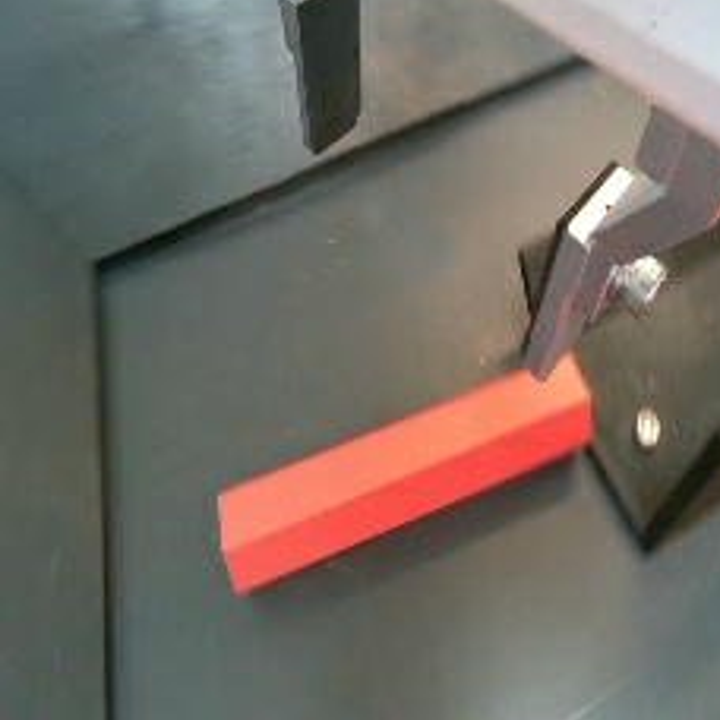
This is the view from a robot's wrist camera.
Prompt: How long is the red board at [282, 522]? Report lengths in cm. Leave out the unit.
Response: 14.9

